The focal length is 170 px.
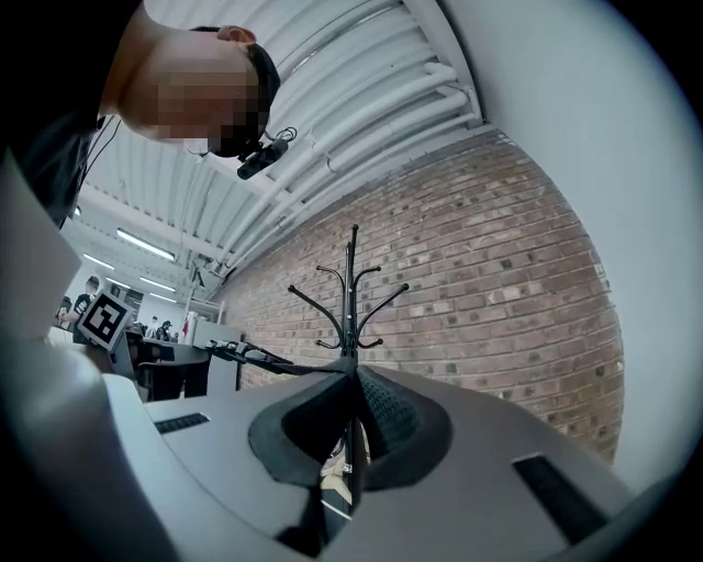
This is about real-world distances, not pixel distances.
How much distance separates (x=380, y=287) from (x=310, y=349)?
580 millimetres

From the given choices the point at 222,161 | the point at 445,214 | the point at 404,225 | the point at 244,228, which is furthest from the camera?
the point at 244,228

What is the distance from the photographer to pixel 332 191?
4.172 feet

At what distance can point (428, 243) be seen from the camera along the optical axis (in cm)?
73.4

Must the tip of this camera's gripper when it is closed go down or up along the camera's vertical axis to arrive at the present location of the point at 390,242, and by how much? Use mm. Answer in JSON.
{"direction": "up", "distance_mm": 271}

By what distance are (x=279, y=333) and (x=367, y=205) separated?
3.824ft

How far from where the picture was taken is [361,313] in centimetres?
82.7

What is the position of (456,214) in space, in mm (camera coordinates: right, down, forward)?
(485, -325, 690)

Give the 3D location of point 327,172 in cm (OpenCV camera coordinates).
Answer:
(-20.0, -79.8, 106.9)

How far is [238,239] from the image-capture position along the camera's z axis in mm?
2163

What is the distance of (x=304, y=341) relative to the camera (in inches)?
39.52

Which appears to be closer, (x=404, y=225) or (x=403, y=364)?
(x=403, y=364)

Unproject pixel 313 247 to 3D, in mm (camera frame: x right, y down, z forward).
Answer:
(-340, -283, 1308)

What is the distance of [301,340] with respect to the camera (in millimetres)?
1030

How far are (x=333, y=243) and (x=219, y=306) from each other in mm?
2657

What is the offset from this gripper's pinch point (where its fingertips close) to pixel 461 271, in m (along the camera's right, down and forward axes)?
(0.441, -0.096, 0.499)

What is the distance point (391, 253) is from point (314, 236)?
779mm

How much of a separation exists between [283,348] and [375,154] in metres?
1.528

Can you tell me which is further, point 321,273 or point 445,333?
point 321,273

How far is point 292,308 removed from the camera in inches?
47.14

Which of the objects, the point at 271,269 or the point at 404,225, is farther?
the point at 271,269

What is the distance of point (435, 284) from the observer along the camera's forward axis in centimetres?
65.7

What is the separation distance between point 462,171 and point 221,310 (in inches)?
139.73

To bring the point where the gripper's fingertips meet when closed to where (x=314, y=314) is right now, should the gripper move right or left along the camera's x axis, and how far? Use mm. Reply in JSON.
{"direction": "left", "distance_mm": 254}

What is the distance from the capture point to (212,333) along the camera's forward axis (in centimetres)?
131.4

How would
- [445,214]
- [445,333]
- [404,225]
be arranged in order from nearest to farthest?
1. [445,333]
2. [445,214]
3. [404,225]

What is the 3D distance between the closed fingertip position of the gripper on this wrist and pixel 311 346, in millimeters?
958
